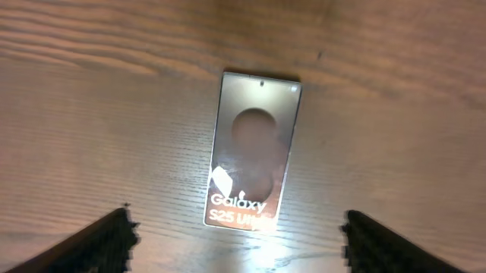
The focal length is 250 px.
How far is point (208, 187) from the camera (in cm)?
25.6
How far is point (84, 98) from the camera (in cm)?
24.2
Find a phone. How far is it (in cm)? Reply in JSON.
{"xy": [259, 98], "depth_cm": 23.3}
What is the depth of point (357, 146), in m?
0.25
